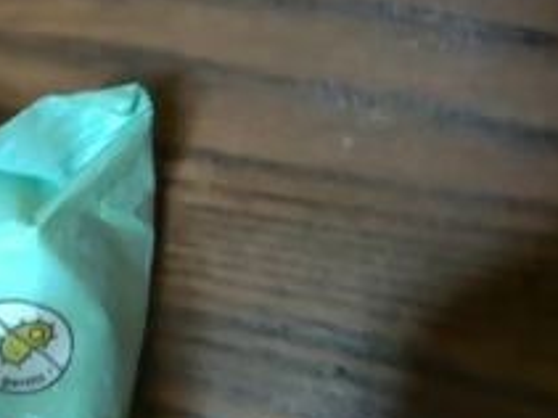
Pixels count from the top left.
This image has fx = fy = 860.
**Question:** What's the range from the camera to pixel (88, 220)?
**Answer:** around 0.103 meters

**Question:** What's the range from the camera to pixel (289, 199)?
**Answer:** around 0.109 meters

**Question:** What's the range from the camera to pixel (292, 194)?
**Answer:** around 0.109 meters

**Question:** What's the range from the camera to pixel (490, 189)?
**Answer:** around 0.103 meters

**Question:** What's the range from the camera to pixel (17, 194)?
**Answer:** around 0.101 meters

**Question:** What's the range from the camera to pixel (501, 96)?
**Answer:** around 0.100 meters

